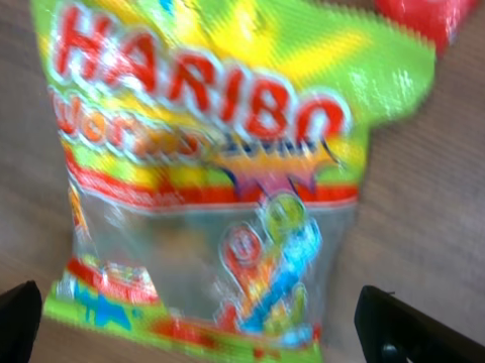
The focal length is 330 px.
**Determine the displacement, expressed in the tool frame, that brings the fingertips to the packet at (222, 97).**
Right: 0.8 cm, up: 5.0 cm and forward: 4.2 cm

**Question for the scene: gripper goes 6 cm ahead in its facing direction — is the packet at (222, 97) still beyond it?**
No

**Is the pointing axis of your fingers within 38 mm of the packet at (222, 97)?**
No

